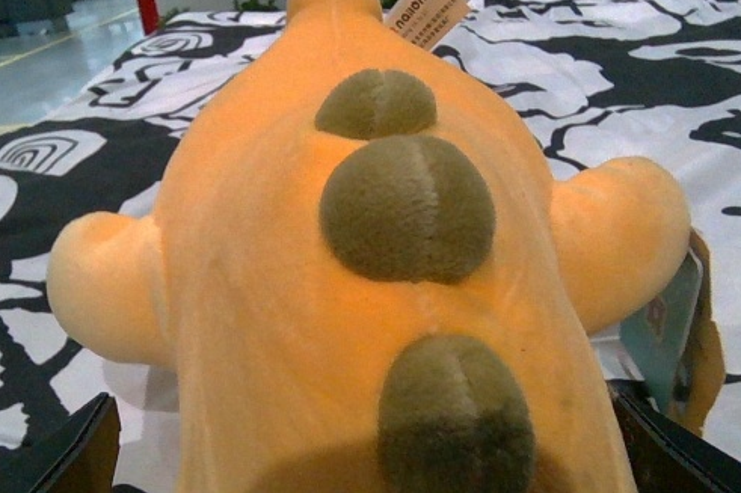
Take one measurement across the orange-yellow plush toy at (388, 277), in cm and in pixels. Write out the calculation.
True span ≈ 14.9 cm
Opposite edges: (50, 277), (669, 277)
Span in pixels = 669 − 50 = 619 px
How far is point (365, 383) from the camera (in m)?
0.07
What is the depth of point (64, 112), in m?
0.68
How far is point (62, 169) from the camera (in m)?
0.47
